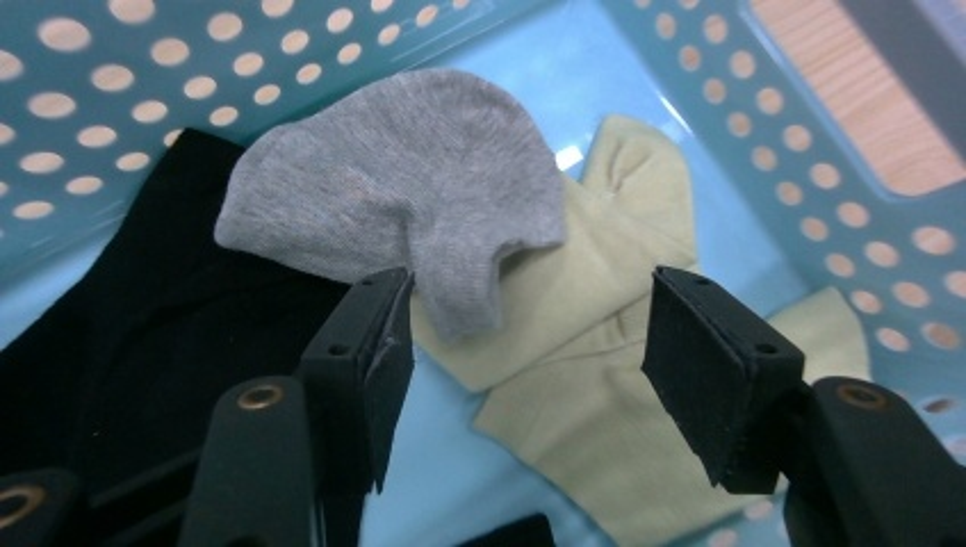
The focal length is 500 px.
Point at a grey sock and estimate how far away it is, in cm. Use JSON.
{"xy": [406, 178], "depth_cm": 15.0}
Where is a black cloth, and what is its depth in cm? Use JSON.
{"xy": [185, 317], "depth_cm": 14.8}
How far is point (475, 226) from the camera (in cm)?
14.6
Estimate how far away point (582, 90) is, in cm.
19.5
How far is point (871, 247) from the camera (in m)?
0.157
